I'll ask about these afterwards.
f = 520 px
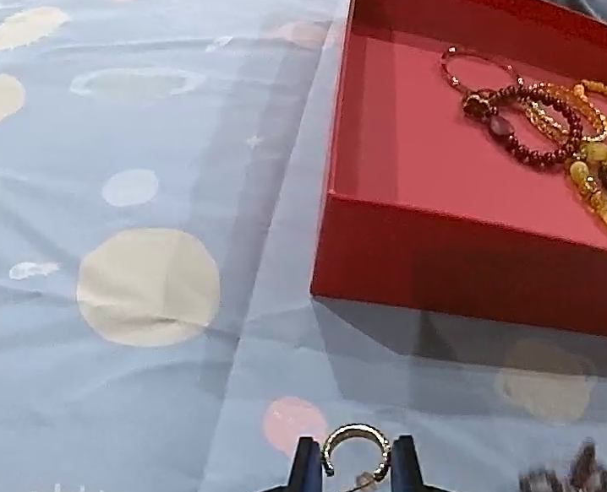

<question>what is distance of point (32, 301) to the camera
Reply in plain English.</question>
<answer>Maybe 16.7cm.</answer>
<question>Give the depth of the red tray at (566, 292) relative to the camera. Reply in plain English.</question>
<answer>16.2cm, roughly.</answer>
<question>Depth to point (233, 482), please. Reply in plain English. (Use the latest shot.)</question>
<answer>It's roughly 13.6cm from the lens.</answer>
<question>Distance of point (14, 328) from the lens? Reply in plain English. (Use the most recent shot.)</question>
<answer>Its depth is about 15.9cm.</answer>
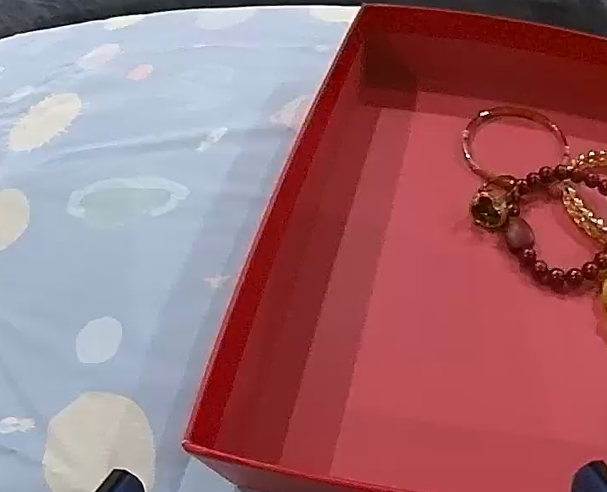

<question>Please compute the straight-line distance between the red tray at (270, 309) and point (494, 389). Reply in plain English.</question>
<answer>About 8.6cm.</answer>
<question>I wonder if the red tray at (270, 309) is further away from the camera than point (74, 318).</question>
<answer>no</answer>
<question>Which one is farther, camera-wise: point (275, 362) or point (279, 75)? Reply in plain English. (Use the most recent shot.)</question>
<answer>point (279, 75)</answer>
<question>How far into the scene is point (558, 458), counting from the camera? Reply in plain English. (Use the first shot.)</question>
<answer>I'd estimate 14.7cm.</answer>
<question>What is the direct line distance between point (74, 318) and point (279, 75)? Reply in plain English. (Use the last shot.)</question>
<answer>It's about 18.8cm.</answer>
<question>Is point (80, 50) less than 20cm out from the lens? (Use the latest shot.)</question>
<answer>no</answer>
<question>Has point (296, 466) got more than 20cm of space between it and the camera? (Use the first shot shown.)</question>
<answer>no</answer>
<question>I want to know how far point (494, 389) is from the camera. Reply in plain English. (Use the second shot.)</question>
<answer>That's 17.3cm.</answer>
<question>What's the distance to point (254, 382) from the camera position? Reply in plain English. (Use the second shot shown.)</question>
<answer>17.0cm, roughly.</answer>
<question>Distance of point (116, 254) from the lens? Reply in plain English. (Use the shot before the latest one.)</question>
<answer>Around 18.4cm.</answer>
